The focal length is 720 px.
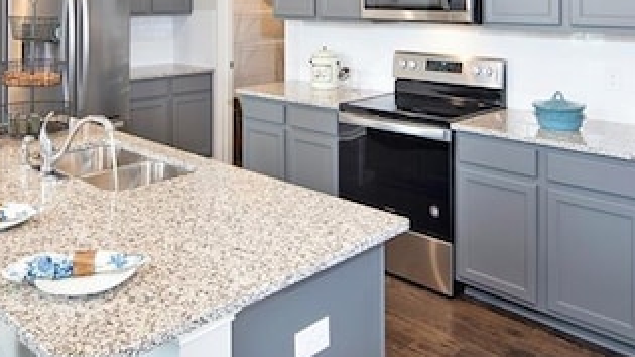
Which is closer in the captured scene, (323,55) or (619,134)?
(619,134)

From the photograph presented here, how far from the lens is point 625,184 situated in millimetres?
3016

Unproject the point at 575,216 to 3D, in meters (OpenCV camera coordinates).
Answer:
(1.14, 0.17, 3.21)

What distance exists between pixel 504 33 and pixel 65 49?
281 centimetres

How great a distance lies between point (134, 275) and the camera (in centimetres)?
159

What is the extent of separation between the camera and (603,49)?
3.63m

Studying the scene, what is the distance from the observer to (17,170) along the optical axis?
259 centimetres

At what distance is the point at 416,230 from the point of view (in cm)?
391

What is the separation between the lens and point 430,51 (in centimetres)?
437

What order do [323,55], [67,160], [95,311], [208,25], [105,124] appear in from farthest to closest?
1. [208,25]
2. [323,55]
3. [67,160]
4. [105,124]
5. [95,311]

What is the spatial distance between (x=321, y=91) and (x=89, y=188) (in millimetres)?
2528

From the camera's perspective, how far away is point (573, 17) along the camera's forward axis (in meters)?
3.41

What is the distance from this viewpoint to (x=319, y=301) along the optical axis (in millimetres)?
1790

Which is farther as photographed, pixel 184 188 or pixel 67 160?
pixel 67 160

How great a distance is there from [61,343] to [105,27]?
404cm

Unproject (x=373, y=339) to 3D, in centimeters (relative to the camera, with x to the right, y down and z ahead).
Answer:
(16, 45, 200)

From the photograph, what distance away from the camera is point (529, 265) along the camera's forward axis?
342cm

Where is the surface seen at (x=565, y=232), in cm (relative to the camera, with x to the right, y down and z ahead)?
(111, 24, 326)

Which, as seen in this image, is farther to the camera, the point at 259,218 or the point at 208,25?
the point at 208,25

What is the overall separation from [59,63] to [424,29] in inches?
94.7

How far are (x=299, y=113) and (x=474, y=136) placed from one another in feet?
4.26

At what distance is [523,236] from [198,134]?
336cm

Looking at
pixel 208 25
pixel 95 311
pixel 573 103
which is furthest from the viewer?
pixel 208 25
